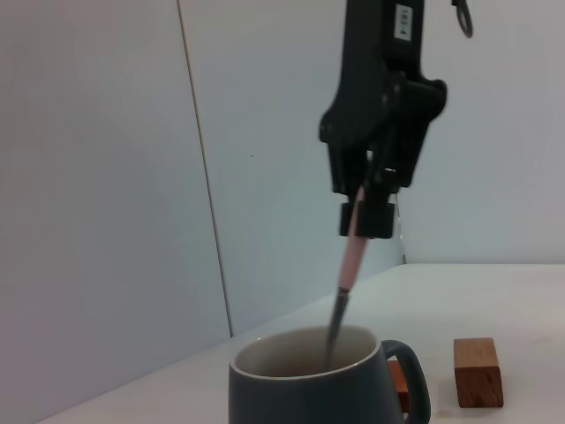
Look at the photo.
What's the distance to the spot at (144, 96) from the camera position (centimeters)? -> 54.0 centimeters.
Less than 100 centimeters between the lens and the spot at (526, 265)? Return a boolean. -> True
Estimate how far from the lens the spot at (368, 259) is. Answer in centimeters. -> Close to 82.9 centimeters.
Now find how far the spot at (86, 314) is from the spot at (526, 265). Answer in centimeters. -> I'd say 58.6 centimeters.
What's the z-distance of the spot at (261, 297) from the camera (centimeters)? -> It's 65.6 centimeters away.
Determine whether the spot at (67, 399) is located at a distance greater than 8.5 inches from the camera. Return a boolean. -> True
